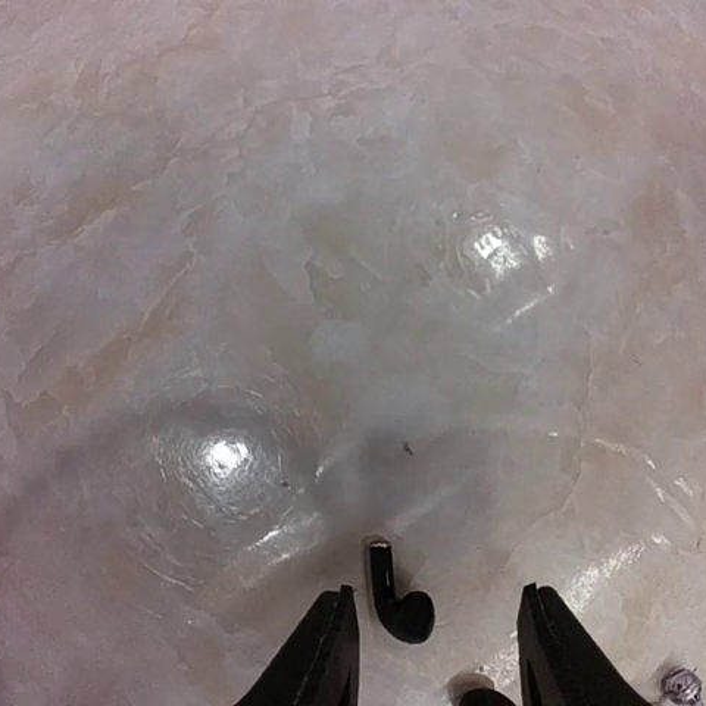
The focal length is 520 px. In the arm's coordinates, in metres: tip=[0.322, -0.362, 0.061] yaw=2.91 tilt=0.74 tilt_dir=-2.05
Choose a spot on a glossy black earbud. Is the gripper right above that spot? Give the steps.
Glossy black earbud: at (408, 617)
Going straight down, the gripper lands at: (399, 573)
Error right in the image ~ 0.001 m
Error up in the image ~ -0.014 m
Image right, in the arm's axes = (cos(yaw), sin(yaw)) = (cos(2.91), sin(2.91)) = (-0.973, 0.230)
Image up, in the arm's axes = (-sin(yaw), cos(yaw)) = (-0.230, -0.973)
Move = error right * image right + error up * image up = 0.001 * (-0.973, 0.230) + (-0.014) * (-0.230, -0.973) = (0.002, 0.014) m
Target = tip + move = (0.322, -0.362) + (0.002, 0.014) = (0.324, -0.348) m
Distance to move = sqrt(0.002**2 + 0.014**2) = 0.014 m
Lined up (within 0.02 m)? 0.014 < 0.02, so yes
